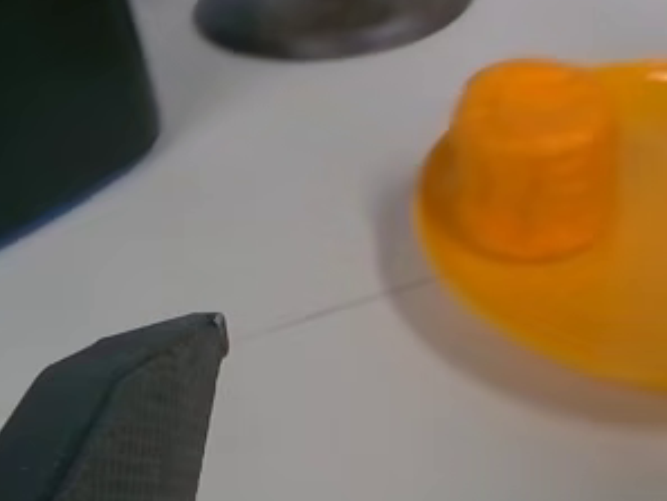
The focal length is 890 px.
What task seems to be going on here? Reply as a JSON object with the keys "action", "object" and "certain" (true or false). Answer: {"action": "picking up or placing", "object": "orange item on a yellow dish", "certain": false}
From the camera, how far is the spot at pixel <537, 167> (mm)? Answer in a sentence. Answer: The depth at the spot at pixel <537, 167> is 280 millimeters.
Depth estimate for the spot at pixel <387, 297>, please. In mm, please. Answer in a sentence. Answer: By my estimate, the spot at pixel <387, 297> is 303 millimeters from the camera.
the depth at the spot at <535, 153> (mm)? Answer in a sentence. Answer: In this image, the depth of the spot at <535, 153> is roughly 279 millimeters.
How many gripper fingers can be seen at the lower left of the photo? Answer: Just one
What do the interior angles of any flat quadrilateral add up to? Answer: 360 degrees
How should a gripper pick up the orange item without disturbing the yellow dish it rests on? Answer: Grip its sides gently and lift straight up
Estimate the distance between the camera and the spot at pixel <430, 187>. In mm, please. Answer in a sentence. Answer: The spot at pixel <430, 187> appears at a camera distance of 314 millimeters.
